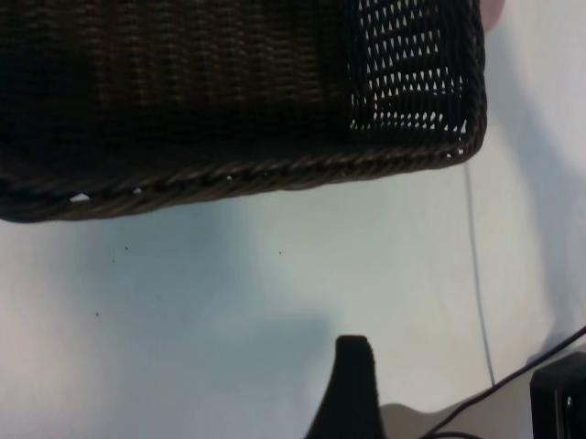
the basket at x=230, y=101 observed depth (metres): 0.333
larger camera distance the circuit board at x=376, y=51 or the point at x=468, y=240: Not in this picture.
